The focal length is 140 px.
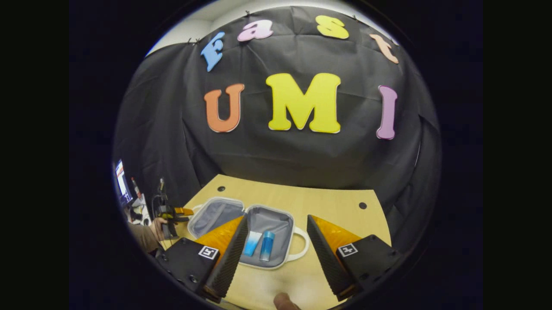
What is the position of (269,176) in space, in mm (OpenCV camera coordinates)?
(-26, 53, 839)

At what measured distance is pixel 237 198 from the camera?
739 millimetres

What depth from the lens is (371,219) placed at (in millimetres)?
516

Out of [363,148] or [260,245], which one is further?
[363,148]

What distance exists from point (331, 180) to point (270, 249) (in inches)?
21.56

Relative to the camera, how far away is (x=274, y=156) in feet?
2.530

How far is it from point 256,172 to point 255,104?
0.447 meters

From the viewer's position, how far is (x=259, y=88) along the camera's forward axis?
620mm

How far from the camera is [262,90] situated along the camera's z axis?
621 mm

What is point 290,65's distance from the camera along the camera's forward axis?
518mm

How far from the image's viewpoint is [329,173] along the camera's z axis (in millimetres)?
746

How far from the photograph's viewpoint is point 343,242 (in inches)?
3.45

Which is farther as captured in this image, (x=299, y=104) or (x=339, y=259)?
(x=299, y=104)

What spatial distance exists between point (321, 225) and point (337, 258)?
55 mm

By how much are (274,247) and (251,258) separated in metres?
0.097

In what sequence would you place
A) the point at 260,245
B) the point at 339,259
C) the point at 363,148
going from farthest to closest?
the point at 363,148
the point at 260,245
the point at 339,259

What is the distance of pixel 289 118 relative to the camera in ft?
2.128

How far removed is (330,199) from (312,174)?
7.44 inches

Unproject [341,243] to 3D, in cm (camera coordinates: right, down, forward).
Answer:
(5.3, 6.8, 8.7)

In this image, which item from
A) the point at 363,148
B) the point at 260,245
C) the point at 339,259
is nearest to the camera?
the point at 339,259

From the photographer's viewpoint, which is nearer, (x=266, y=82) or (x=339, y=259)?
(x=339, y=259)

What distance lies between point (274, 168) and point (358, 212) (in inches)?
21.06

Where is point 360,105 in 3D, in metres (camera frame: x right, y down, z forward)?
(0.415, -0.341, 0.524)
